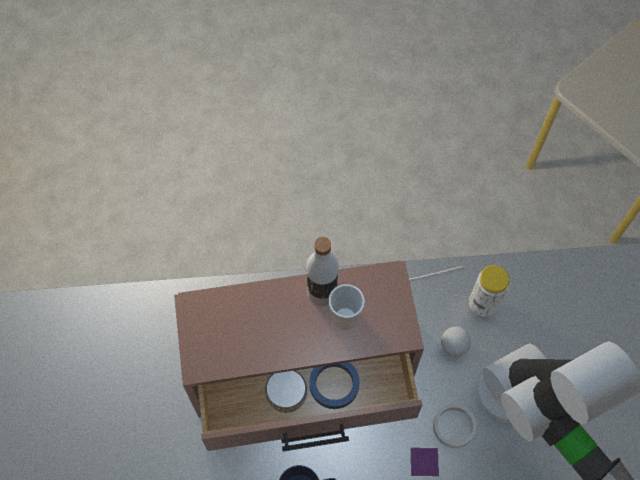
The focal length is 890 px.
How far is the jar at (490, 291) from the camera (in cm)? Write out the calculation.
True size: about 6.4 cm
Opposite edges: (475, 284), (502, 297)
Size in pixels = sqrt((502 - 475)^2 + (297 - 284)^2) = 30 px
Depth = focal length * true size / size in pixels = 890 * 6.4 / 30 = 189.9 cm
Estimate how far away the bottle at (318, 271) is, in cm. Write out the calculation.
True size: about 5.6 cm
Opposite edges: (307, 271), (337, 271)
Size in pixels = 337 - 307 = 30 px
Depth = focal length * true size / size in pixels = 890 * 5.6 / 30 = 166.1 cm
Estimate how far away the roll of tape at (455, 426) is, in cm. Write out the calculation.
True size: about 9.4 cm
Opposite edges: (455, 404), (455, 447)
Size in pixels = 447 - 404 = 43 px
Depth = focal length * true size / size in pixels = 890 * 9.4 / 43 = 194.6 cm
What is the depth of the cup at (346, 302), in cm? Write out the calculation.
True size: about 9.1 cm
Opposite edges: (346, 284), (346, 329)
Size in pixels = 329 - 284 = 45 px
Depth = focal length * true size / size in pixels = 890 * 9.1 / 45 = 180.0 cm
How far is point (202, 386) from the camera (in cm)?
176.4
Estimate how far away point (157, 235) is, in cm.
298.9
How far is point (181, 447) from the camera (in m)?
1.92
